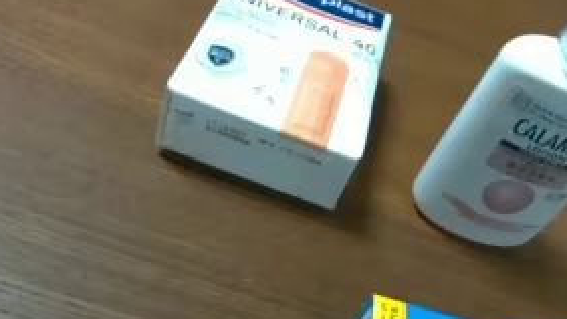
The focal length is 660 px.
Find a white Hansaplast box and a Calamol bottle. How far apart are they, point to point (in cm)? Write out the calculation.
White Hansaplast box: at (271, 89), depth ~ 26.3 cm
Calamol bottle: at (553, 112), depth ~ 23.8 cm
Gap in the image plane ~ 10.6 cm
Depth gap = 26.3 - 23.8 = 2.5 cm
Total distance = sqrt(gap in the image plane**2 + depth gap**2) = sqrt(10.6**2 + 2.5**2) = 10.9 cm
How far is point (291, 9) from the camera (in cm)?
30.0
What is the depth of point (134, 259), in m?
0.241
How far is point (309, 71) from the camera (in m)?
0.278
